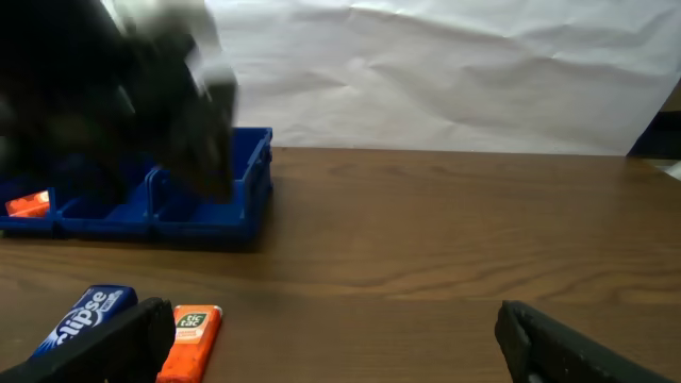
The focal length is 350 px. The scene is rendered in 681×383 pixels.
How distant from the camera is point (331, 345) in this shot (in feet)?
0.922

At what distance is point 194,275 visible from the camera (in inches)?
13.58

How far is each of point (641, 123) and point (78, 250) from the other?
83.8cm

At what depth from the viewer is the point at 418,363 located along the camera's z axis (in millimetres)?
269

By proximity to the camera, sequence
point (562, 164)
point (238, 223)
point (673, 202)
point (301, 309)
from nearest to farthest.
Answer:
point (301, 309)
point (238, 223)
point (673, 202)
point (562, 164)

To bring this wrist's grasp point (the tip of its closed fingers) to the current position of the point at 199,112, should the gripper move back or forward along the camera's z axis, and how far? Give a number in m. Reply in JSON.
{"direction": "forward", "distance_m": 0.081}

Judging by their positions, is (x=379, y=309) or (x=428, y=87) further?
(x=428, y=87)

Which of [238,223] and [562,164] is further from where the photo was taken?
[562,164]

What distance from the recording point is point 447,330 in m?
0.296

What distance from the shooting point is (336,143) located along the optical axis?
0.613 m

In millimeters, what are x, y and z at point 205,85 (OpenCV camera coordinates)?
(-70, -58, 184)

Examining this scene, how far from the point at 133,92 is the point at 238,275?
0.745 feet

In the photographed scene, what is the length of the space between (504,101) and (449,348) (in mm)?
442

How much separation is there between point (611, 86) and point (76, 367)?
2.361ft

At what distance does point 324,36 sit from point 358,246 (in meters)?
0.329

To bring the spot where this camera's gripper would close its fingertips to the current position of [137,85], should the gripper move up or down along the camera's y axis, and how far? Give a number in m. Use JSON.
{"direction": "up", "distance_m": 0.081}

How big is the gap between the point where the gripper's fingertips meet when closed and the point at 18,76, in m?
0.158

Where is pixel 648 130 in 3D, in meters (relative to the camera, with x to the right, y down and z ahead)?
(0.535, -0.112, 0.597)

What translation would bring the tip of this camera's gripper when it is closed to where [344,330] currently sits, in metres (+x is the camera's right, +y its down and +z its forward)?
(0.004, 0.084, 0.194)

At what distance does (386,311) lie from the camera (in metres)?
0.312

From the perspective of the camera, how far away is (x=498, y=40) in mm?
523

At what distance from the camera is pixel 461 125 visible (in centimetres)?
59.3

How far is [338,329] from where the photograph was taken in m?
0.294

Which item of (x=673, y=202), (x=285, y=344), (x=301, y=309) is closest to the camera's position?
(x=285, y=344)

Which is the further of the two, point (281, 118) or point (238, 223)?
point (281, 118)

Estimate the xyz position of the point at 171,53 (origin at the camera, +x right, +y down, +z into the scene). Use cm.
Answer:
(-8.1, -6.9, 16.9)

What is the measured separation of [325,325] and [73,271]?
259mm
